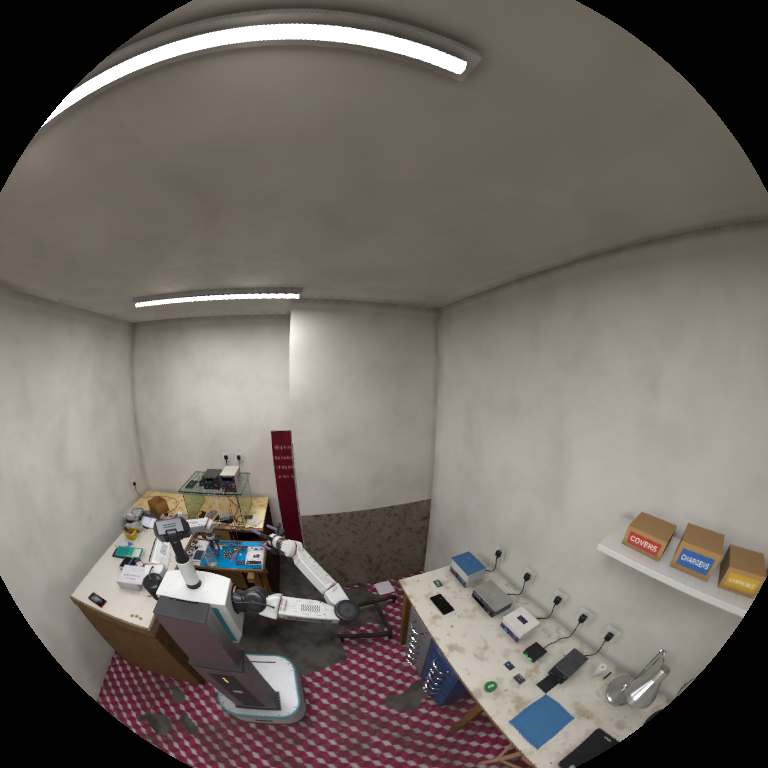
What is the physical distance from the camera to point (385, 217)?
0.697 meters

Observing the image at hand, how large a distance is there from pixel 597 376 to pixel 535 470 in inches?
21.51

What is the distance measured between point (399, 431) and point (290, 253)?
1.441m

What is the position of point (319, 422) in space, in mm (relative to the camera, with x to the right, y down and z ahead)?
(-448, 267, 1745)

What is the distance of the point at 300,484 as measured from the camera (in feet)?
5.656

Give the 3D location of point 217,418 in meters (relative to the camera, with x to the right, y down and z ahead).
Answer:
(-1.517, 0.314, 2.006)

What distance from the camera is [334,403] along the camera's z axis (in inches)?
69.70

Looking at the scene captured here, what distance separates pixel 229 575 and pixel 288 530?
820mm

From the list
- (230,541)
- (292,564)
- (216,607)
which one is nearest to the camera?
(216,607)

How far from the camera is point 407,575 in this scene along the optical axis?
2067 mm

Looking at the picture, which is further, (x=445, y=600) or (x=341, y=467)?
(x=341, y=467)

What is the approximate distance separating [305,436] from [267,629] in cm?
169.1

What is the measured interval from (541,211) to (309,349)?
5.018ft

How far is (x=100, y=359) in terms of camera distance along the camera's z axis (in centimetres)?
118.2

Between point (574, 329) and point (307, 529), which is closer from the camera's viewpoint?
point (574, 329)

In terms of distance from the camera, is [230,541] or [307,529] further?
[307,529]

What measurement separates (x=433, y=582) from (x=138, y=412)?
2.886m

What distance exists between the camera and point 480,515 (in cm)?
143.4

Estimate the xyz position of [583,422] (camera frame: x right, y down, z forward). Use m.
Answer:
(0.810, 0.156, 0.824)

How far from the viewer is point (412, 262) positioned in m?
1.071

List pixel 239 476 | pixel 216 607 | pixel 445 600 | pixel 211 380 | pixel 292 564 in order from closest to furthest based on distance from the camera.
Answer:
pixel 216 607
pixel 445 600
pixel 239 476
pixel 211 380
pixel 292 564

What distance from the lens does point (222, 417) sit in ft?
6.634

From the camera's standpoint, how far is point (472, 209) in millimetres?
612
